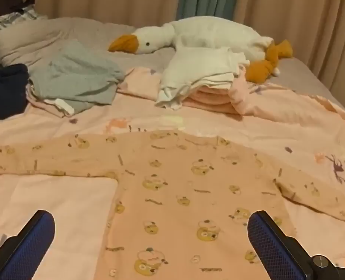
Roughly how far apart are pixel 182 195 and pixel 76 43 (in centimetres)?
61.2

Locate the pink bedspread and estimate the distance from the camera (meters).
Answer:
[64,208], 0.347 meters

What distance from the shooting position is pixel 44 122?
53.1 centimetres

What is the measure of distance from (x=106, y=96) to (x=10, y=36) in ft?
1.64

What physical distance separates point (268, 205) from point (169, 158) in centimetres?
23.6

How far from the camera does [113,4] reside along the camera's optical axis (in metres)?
1.28

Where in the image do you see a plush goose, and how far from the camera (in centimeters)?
[205,36], 92.4 centimeters

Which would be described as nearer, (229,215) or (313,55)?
(229,215)

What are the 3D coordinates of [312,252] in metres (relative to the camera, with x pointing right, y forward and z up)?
(0.276, 0.342, -0.210)

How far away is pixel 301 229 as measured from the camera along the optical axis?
1.271 feet

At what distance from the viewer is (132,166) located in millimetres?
466

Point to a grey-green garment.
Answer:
(75,77)

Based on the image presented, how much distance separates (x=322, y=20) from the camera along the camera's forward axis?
1227mm

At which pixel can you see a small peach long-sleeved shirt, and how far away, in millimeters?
(175, 226), 362 millimeters

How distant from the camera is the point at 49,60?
67.7cm

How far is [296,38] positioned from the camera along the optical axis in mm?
1322

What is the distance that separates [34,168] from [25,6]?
122.7 centimetres

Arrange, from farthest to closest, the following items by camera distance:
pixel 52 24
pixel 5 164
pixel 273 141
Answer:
pixel 52 24, pixel 273 141, pixel 5 164

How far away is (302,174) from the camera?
0.53 meters

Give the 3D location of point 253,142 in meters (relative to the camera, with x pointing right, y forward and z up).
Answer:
(0.225, 0.610, -0.006)

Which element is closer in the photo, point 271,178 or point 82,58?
point 271,178
